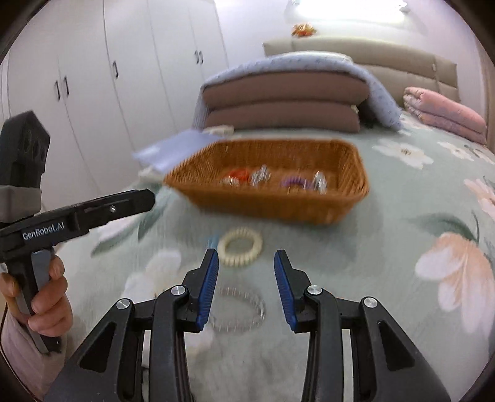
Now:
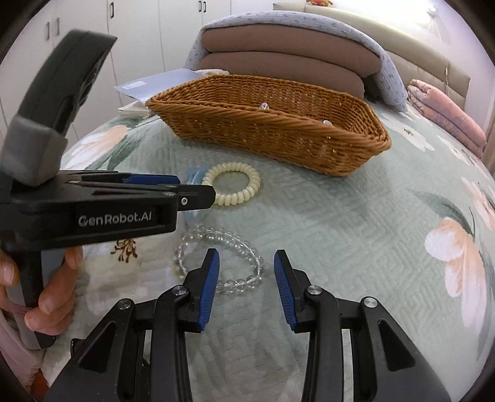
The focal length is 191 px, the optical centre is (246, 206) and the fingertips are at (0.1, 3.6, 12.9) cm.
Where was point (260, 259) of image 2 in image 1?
[263, 303]
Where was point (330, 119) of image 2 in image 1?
[324, 166]
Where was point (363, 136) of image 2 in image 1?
[340, 192]
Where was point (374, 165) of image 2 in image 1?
[365, 203]
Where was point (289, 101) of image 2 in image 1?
[286, 157]
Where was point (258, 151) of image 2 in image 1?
[260, 214]
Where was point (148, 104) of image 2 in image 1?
[167, 181]
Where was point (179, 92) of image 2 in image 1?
[191, 165]
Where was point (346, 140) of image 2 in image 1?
[324, 201]
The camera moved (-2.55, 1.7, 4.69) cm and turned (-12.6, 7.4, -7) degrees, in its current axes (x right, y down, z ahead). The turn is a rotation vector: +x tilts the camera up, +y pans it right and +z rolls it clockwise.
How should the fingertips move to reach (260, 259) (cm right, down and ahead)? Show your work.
Same point in image 1: (263, 303)
Lens distortion: small
Without the rotation = (263, 303) rotated by (12.6, -7.4, 7) degrees = (229, 255)
Shift in x = 229 − 260 = -31 px
Pixels from centre = 229 − 246 = -17 px
Depth = (focal length × move right − pixels from centre × move ahead) ÷ shift = (191 × (-2.55) − (-17) × 4.69) ÷ (-31) = (-487.05 − (-79.73)) ÷ (-31) = -407.32 ÷ (-31) = 13.1 cm
Right of the camera ≈ 1.0 cm
Down from the camera ≈ 3.8 cm
Offset = (right, down, depth) − fingertips = (1.0, 3.8, 13.1) − (0.1, 3.6, 12.9) = (0.9, 0.2, 0.2) cm
Between the fingers? yes
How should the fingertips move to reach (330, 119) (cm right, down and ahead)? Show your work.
Same point in image 1: (324, 166)
Lens distortion: too large to triangulate
Depth ≈ 26.7 cm
Right of the camera ≈ 13.8 cm
Down from the camera ≈ -14.2 cm
Offset = (right, down, depth) − fingertips = (13.8, -14.2, 26.7) − (0.1, 3.6, 12.9) = (13.7, -17.8, 13.8) cm
Between the fingers? no
